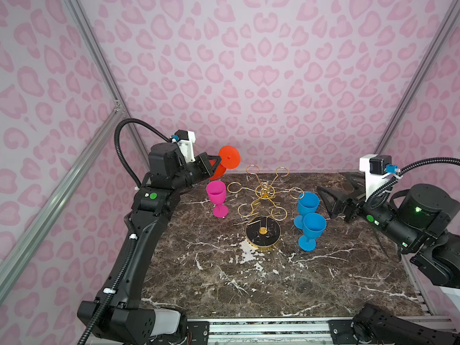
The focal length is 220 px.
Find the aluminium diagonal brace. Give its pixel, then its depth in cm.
(30, 233), 55.2 cm
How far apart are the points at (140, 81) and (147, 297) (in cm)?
83.1
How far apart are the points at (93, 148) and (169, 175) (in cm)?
44.0
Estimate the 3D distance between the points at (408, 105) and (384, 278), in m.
0.71
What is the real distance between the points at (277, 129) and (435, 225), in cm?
80.7
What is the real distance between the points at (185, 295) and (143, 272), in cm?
45.2
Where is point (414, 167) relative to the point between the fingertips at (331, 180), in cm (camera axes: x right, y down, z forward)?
9.1, -1.5, -14.8
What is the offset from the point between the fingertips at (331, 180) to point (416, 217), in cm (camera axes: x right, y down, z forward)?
7.3, 6.8, -17.5
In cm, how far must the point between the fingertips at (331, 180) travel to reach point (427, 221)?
21.3
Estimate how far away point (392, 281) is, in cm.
86.0
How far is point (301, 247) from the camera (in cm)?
95.1
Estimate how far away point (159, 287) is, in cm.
84.9
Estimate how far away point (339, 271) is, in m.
0.89
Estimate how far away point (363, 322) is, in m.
0.65
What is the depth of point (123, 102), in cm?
93.4
